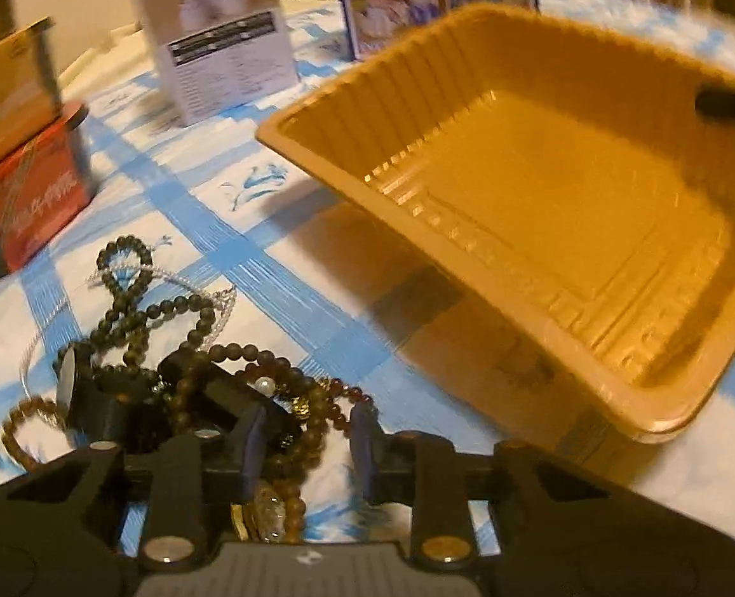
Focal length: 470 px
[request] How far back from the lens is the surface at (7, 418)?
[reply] around 199 mm
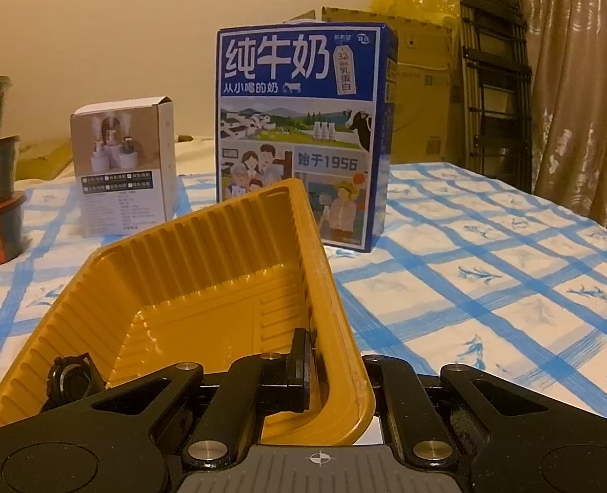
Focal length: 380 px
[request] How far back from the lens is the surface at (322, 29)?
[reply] around 400 mm
